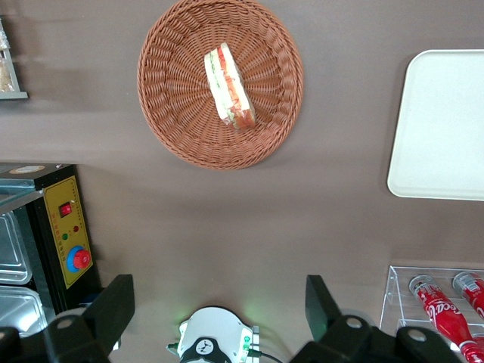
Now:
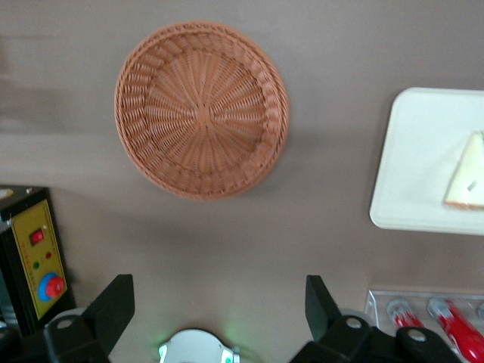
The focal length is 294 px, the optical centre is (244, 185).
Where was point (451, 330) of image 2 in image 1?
[478, 302]
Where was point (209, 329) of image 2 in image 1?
[229, 306]
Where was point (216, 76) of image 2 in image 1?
[233, 48]
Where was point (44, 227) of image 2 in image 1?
[72, 201]
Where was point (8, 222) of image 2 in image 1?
[41, 192]
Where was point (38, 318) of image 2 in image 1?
[67, 288]
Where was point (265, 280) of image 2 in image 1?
[283, 255]
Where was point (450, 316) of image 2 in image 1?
[477, 289]
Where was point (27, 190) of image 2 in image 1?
[57, 166]
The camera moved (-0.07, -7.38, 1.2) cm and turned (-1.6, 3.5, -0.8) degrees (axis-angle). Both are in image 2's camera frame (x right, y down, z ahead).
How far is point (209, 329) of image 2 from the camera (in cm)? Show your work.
Same point in image 1: (229, 306)
Lens distortion: small
Corrected for the turn = (229, 306) rotated by (1.6, -3.5, 0.8) degrees = (210, 297)
Shift in y = 297 - 329 = -32 px
Pixels from centre = 297 - 185 = 112 px
Depth = (focal length * move down - pixels from centre * move ahead) / shift = (294 * (-7.38) - 112 * 1.2) / (-32) = (-2169.72 - 134.4) / (-32) = -2304.12 / (-32) = 72.0 cm
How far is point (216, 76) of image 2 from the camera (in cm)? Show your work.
Same point in image 1: (233, 48)
Lens distortion: small
Corrected for the turn = (233, 48) rotated by (1.6, -3.5, 0.8) degrees = (217, 37)
Shift in y = 37 - 76 = -39 px
Pixels from centre = 37 - 185 = -148 px
Depth = (focal length * move down - pixels from centre * move ahead) / shift = (294 * (-7.38) - (-148) * 1.2) / (-39) = (-2169.72 - (-177.6)) / (-39) = -1992.12 / (-39) = 51.1 cm
